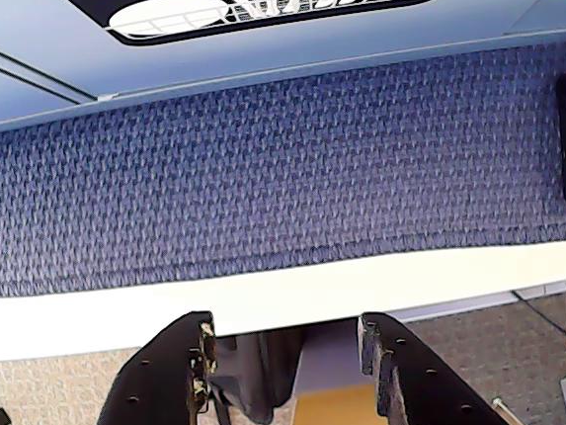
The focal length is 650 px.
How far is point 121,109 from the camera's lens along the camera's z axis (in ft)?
0.954

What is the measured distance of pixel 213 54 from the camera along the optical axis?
251 millimetres

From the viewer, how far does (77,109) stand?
0.288 m

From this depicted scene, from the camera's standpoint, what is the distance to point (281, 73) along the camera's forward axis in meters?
0.282

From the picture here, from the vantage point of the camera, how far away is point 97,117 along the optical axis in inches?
11.46

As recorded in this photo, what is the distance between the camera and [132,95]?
0.284 metres

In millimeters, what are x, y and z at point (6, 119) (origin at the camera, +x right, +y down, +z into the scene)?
(-128, -43, 293)

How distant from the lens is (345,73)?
284 millimetres

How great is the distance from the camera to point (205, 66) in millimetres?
263

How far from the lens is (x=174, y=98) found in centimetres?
29.0
